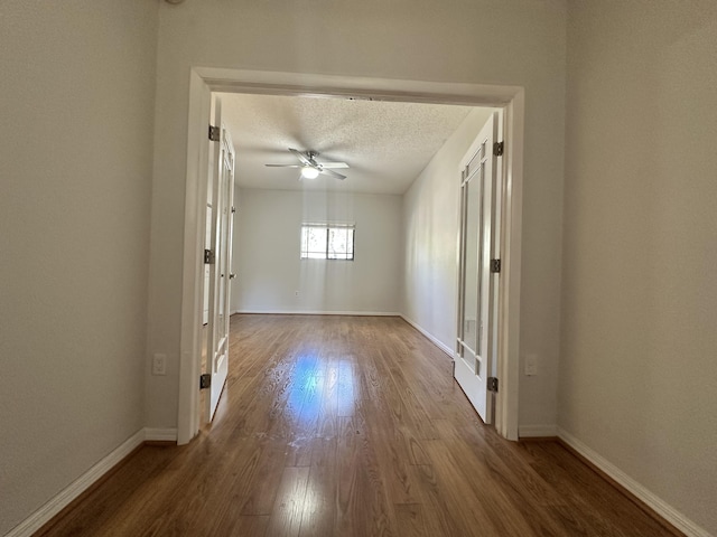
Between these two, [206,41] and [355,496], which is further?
[206,41]

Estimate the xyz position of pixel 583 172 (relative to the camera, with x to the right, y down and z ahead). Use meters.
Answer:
(1.18, -0.50, 1.69)

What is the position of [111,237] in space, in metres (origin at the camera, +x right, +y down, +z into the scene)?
(-1.09, -0.14, 1.42)

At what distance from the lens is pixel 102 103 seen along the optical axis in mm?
1351

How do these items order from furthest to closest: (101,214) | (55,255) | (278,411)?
(278,411)
(101,214)
(55,255)

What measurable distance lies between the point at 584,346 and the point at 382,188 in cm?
567

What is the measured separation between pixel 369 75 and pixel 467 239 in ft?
4.86

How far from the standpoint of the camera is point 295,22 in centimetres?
175

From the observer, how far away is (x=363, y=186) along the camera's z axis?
6.71 m

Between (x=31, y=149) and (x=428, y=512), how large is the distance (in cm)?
184

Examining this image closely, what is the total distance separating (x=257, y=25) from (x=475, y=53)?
1214 millimetres

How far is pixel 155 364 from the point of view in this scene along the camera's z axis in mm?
1696

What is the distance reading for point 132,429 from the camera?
1.60 metres

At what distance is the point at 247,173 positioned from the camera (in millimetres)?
6074

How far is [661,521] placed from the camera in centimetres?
118

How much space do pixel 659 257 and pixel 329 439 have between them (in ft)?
5.58

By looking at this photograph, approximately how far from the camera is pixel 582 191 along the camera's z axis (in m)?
1.70

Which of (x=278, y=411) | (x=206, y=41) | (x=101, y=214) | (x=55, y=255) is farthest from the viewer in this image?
(x=278, y=411)

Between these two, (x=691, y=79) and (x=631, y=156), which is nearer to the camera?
(x=691, y=79)

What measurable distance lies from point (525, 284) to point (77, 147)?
2.17m

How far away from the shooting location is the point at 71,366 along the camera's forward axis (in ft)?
3.98

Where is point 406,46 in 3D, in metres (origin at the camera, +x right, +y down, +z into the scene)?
(0.27, -1.24, 1.80)

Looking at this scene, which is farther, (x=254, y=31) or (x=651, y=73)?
(x=254, y=31)
